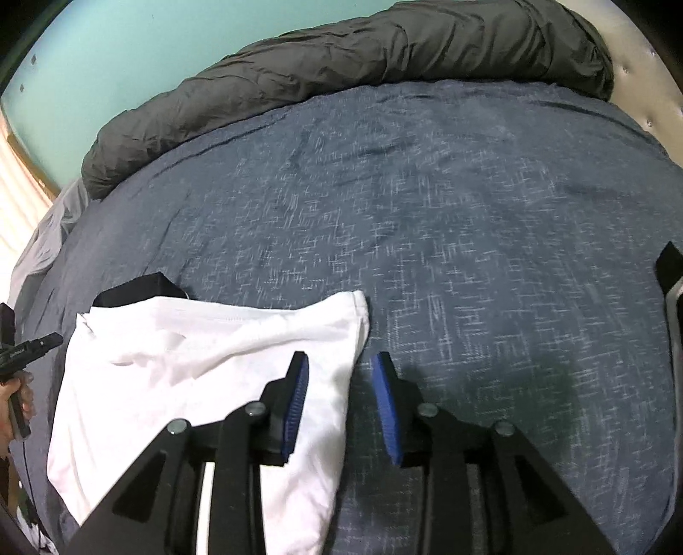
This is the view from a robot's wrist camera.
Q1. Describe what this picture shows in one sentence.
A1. A black two-fingered gripper is held over a bed with a dark blue-grey cover, where a white cloth lies near a rolled-up dark grey bundle, and a hand holding a black device is at the left edge.

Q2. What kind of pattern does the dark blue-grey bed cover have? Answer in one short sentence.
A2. It has a pattern of short, pale, criss-crossing lines.

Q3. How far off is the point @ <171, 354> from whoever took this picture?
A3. 19.5 centimetres

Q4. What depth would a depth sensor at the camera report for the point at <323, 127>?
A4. 38.4 centimetres

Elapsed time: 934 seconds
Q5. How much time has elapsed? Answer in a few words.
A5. 934 seconds

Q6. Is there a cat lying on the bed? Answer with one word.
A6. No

